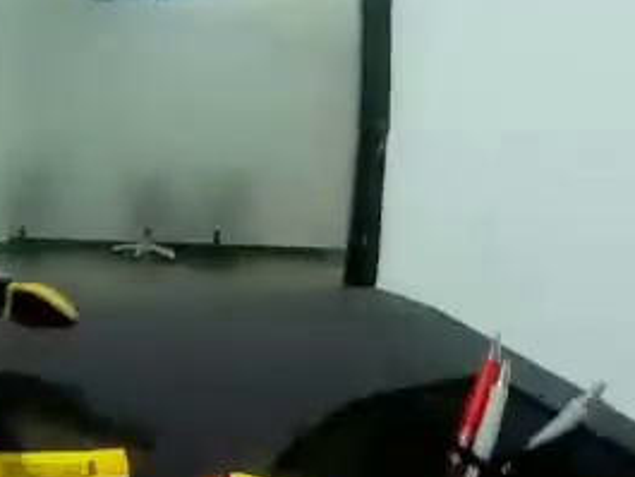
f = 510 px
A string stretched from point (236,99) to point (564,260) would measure 0.599 m.
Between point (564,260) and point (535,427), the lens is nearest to point (535,427).
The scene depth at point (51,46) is 0.730 m.
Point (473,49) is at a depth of 0.704 m.
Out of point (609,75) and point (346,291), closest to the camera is point (609,75).
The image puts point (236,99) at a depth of 0.865 m.
